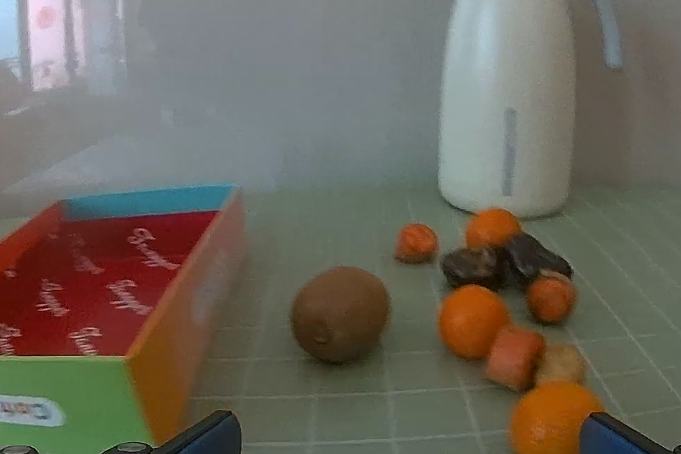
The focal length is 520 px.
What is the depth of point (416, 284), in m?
0.358
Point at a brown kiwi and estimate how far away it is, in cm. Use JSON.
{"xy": [340, 323], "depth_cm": 25.6}
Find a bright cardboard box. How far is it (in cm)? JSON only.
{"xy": [61, 317], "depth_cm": 30.4}
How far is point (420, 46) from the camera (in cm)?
51.5
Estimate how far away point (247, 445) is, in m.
0.218
